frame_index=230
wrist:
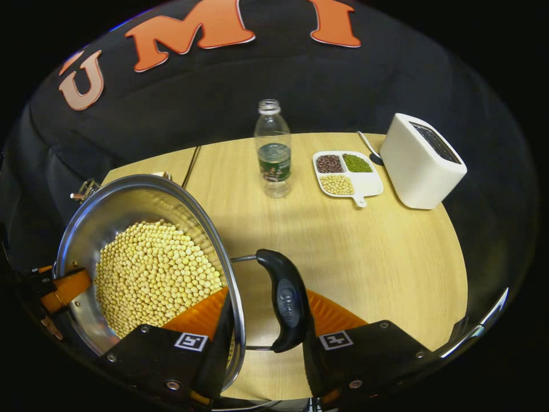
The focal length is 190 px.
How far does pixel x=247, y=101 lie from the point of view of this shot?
Around 18.3 in.

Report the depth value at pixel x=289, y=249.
Around 11.7 in.

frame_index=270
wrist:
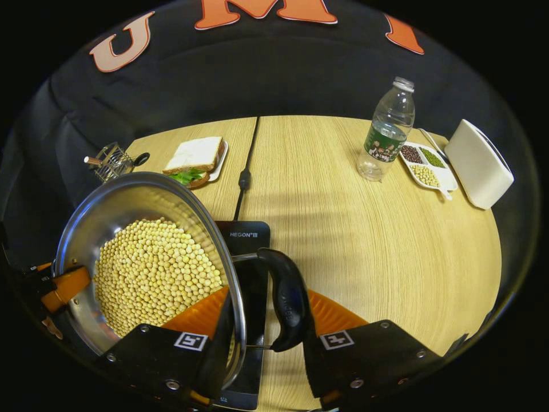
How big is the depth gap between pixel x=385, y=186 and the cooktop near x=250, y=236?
Around 3.1 in.

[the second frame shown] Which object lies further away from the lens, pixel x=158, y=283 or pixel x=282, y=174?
Pixel x=282, y=174.

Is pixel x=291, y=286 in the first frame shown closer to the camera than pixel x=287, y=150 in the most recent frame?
Yes.

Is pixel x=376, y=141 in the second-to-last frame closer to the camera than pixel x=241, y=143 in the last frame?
No.

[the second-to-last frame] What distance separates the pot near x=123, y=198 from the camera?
Around 6.1 in.

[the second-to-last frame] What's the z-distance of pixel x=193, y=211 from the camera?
Around 5.0 in.

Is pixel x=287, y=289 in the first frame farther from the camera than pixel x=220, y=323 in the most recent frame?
Yes.

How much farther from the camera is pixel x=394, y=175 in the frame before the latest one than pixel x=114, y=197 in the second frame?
8.3 in.

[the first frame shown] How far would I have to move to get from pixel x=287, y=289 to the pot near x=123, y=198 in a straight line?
Around 7.8 in.

